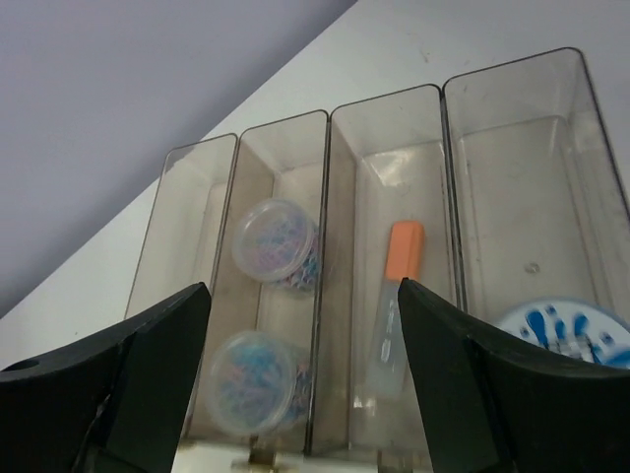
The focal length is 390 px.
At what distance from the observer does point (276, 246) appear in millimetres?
263

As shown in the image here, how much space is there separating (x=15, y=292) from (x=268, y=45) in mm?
433

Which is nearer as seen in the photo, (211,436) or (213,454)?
(211,436)

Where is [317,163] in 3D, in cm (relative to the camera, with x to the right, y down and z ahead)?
(0.1, -6.6, 33.6)

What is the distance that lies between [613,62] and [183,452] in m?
0.419

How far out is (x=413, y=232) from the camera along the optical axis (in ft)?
0.874

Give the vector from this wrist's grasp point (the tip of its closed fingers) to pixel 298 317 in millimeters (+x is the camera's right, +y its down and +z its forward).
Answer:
(-8, 39, 141)

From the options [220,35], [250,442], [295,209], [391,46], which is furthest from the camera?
[220,35]

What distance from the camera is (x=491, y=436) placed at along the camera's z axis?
0.071 meters

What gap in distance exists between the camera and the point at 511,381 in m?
0.063

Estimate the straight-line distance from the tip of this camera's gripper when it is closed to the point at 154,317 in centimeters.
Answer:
5.9

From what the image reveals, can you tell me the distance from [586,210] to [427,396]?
195mm

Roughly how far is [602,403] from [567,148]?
0.262m

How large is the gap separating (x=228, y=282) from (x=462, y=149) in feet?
0.649

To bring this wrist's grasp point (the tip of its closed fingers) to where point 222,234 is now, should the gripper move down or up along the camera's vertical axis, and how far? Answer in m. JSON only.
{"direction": "up", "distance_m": 0.023}

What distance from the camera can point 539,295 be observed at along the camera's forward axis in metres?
0.230

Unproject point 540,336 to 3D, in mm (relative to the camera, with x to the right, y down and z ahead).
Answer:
(93, 40, 160)

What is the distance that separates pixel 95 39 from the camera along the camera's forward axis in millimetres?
343

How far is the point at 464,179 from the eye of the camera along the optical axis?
0.920 feet

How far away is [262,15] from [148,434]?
410 mm

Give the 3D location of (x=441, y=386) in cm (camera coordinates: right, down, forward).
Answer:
(3.2, 3.8, 9.9)

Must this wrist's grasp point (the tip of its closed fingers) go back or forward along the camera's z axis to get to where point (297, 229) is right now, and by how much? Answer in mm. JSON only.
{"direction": "forward", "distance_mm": 111}

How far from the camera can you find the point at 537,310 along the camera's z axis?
0.165 m

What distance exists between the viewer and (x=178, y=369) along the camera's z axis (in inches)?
4.55

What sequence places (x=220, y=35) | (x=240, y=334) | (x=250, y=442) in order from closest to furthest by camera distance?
(x=250, y=442), (x=240, y=334), (x=220, y=35)

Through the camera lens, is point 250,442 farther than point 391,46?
No

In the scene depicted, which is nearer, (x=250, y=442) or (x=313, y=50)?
(x=250, y=442)
